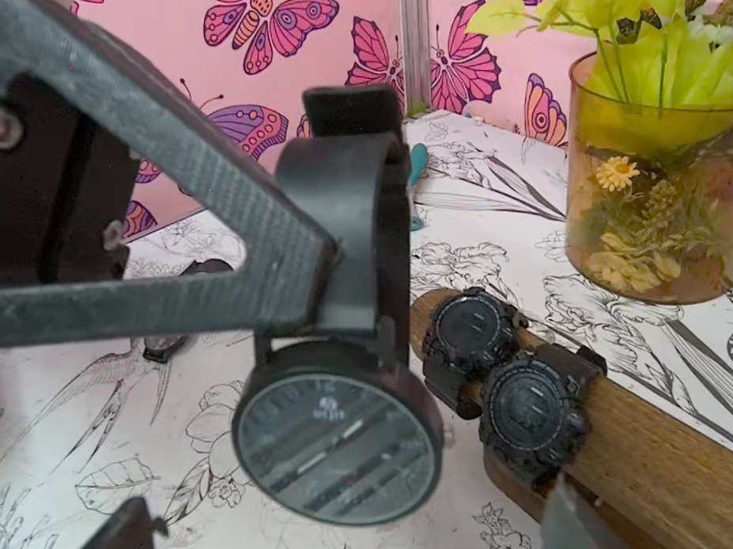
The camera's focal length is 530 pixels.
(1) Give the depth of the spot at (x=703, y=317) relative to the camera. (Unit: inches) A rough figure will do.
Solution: Around 18 inches.
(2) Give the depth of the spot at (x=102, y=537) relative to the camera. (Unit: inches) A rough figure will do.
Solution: Around 3 inches.
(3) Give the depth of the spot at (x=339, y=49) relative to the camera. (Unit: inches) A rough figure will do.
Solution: Around 31 inches.
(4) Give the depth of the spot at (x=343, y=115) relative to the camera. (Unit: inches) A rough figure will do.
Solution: Around 4 inches.
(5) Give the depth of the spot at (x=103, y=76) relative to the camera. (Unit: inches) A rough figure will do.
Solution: Around 3 inches.
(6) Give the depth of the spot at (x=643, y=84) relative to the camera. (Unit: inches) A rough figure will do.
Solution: Around 15 inches.
